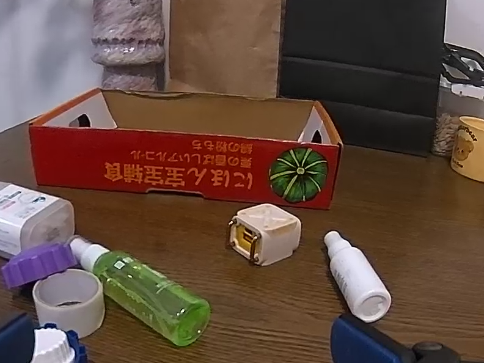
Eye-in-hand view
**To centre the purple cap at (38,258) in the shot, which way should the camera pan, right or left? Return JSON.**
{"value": "left"}

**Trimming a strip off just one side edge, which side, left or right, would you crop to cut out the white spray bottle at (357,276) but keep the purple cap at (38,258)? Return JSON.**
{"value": "right"}

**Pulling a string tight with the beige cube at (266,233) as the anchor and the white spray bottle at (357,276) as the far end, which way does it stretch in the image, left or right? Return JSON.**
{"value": "right"}

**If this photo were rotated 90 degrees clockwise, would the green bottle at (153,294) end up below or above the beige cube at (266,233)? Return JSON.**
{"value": "above"}

